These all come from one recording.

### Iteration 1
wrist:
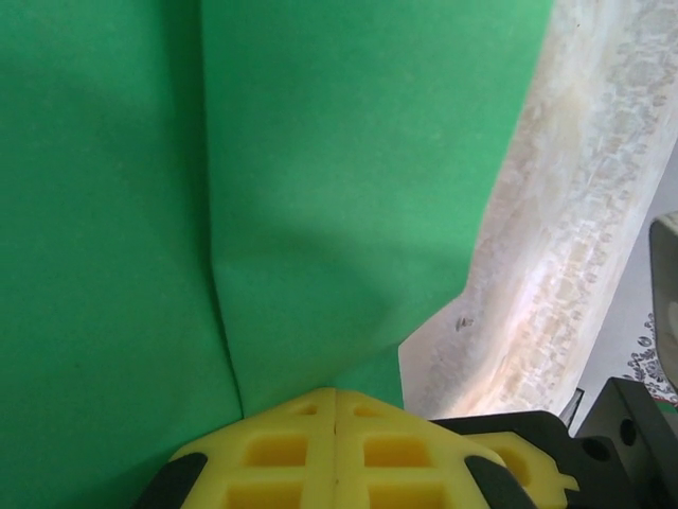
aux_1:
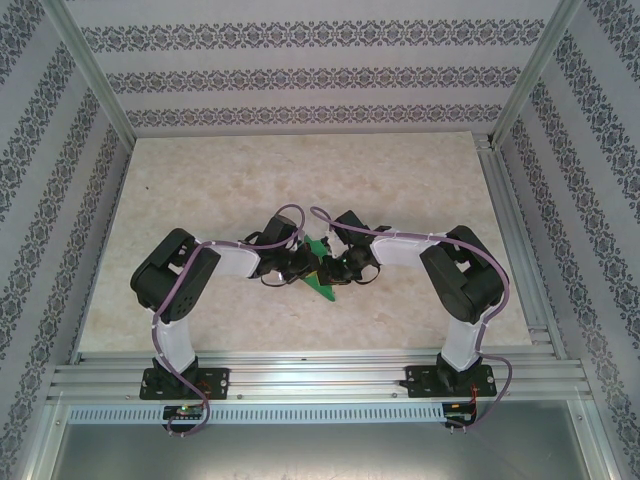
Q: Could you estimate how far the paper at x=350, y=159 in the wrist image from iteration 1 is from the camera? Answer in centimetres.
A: Somewhere near 6.6 cm.

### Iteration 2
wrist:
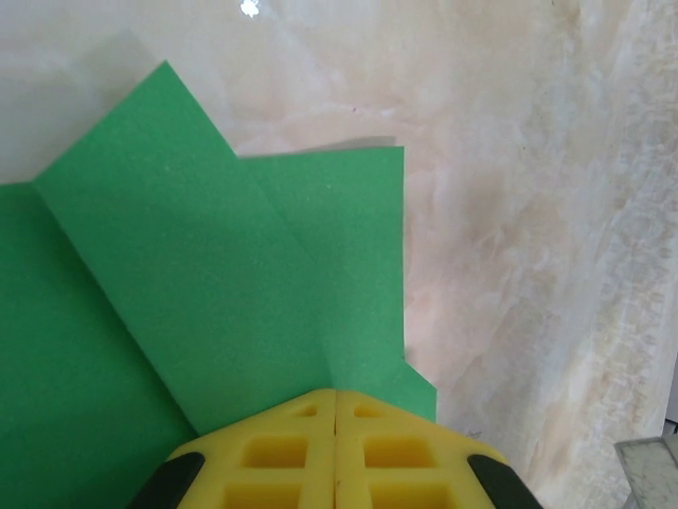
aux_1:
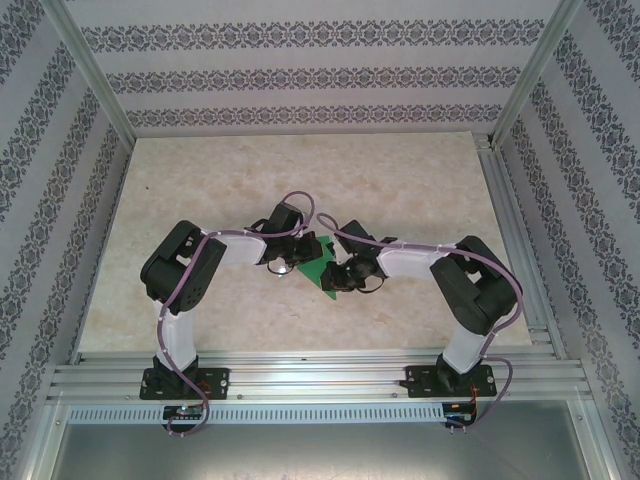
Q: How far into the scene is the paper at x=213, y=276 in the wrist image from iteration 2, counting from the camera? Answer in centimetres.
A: Looks like 6.8 cm.
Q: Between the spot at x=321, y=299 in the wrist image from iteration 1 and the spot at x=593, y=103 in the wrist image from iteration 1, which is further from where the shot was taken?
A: The spot at x=593, y=103 in the wrist image from iteration 1, I'd say.
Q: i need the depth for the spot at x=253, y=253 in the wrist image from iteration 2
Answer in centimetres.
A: 7.2 cm.
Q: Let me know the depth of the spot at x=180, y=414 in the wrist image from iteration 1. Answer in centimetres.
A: It's about 6.6 cm away.
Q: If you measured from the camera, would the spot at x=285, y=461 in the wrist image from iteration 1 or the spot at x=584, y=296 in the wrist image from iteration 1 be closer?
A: The spot at x=285, y=461 in the wrist image from iteration 1 is closer.
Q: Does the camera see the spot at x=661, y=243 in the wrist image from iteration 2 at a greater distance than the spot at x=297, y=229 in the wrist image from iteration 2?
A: Yes
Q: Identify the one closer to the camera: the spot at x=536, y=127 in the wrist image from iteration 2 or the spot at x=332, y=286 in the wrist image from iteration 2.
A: Looks like the spot at x=332, y=286 in the wrist image from iteration 2.
